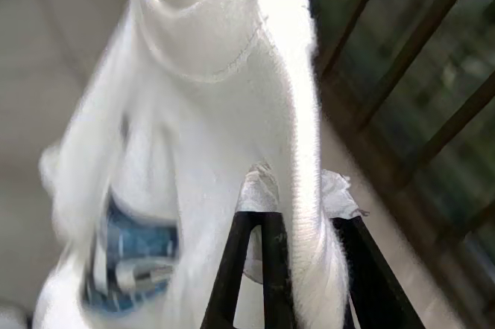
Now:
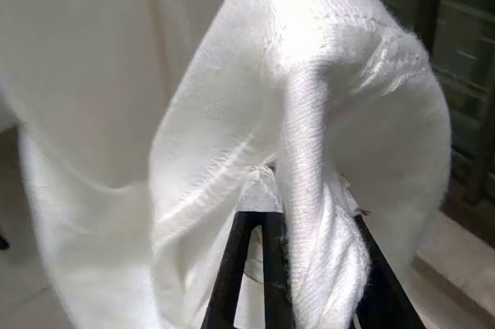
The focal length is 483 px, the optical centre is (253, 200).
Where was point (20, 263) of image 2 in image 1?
out of view
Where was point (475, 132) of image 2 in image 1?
[379, 74]
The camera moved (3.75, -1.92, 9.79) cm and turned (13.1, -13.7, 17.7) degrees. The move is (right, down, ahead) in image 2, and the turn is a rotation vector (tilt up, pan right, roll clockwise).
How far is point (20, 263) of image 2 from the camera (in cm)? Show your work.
Same point in image 1: out of view, so can't triangulate
Depth by eye ~ 123.4 cm
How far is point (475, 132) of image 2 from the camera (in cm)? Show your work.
Same point in image 1: (379, 74)
Lens distortion: small
Without the rotation = (379, 74) rotated by (-13.1, 13.7, -17.7) degrees = (472, 129)
Shift in x = 472 - 475 = -3 px, too small to triangulate
Depth by eye ~ 70.0 cm
